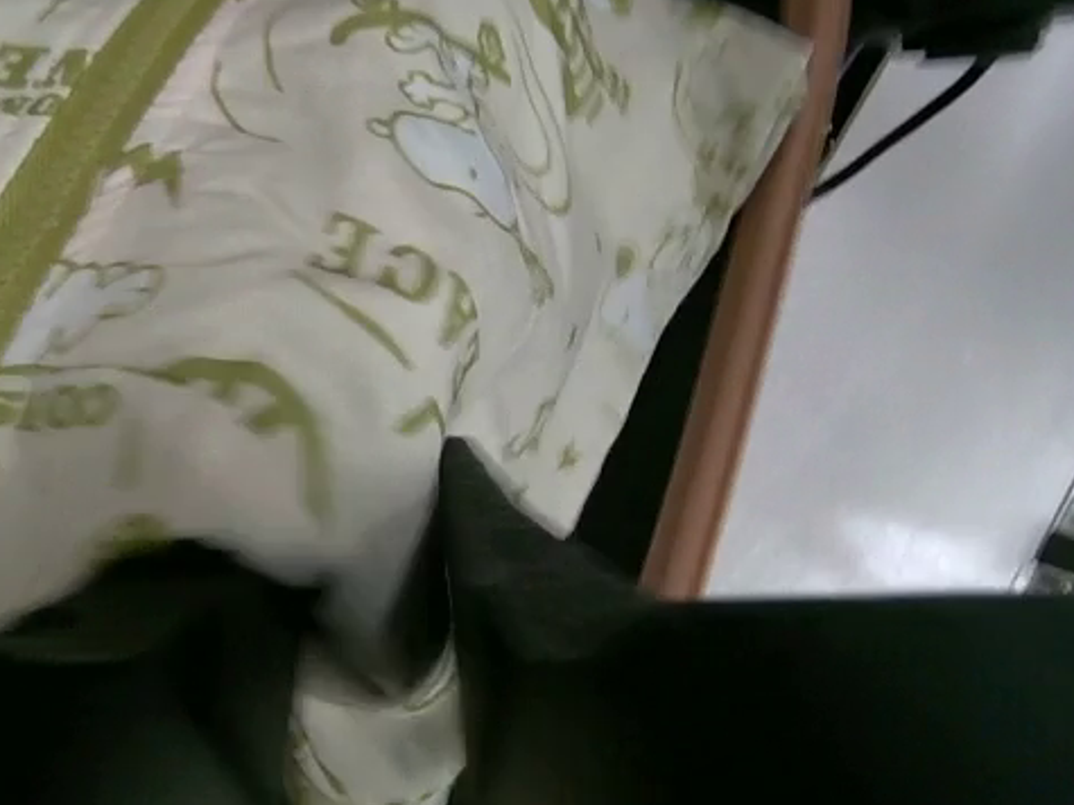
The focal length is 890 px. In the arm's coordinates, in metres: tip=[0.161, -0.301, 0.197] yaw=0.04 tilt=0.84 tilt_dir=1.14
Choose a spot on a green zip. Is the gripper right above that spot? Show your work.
Green zip: pixel (64, 186)
Spot straight below the gripper: (160, 327)
Gap right in the image ≈ -0.043 m
Gap up in the image ≈ 0.045 m
Image right, in the arm's axes = (cos(yaw), sin(yaw)) = (cos(0.04), sin(0.04)) = (0.999, 0.040)
Image up, in the arm's axes = (-sin(yaw), cos(yaw)) = (-0.040, 0.999)
Move = gap right × image right + gap up × image up = -0.043 × (0.999, 0.040) + 0.045 × (-0.040, 0.999) = (-0.045, 0.043) m
Goal = tip + move = (0.161, -0.301) + (-0.045, 0.043) = (0.116, -0.258) m
Length of the move = √((-0.045)² + 0.043²) = 0.062 m
Lined up (within 0.02 m)? 0.062 ≥ 0.02, so no
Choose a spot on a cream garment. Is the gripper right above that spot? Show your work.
Cream garment: pixel (245, 139)
Spot straight below the gripper: (160, 327)
Gap right in the image ≈ -0.015 m (as if seen from straight overhead; perspective puts the point's pixel right of the landing spot)
Gap up in the image ≈ 0.053 m
Image right, in the arm's axes = (cos(yaw), sin(yaw)) = (cos(0.04), sin(0.04)) = (0.999, 0.040)
Image up, in the arm's axes = (-sin(yaw), cos(yaw)) = (-0.040, 0.999)
Move = gap right × image right + gap up × image up = -0.015 × (0.999, 0.040) + 0.053 × (-0.040, 0.999) = (-0.017, 0.052) m
Goal = tip + move = (0.161, -0.301) + (-0.017, 0.052) = (0.144, -0.249) m
Length of the move = √((-0.017)² + 0.052²) = 0.055 m
Lined up (within 0.02 m)? 0.055 ≥ 0.02, so no
